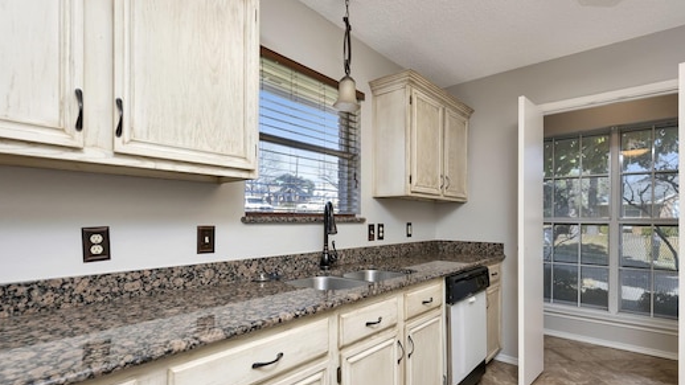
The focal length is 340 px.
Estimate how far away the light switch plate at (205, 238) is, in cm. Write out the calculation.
Edge pixels: (205, 225), (205, 254)
Real size ≈ 13.2 cm
Size in the image = 254 - 225 = 29 px
Depth = focal length · real size / size in the image = 340 · 13.2 / 29 = 154.8 cm
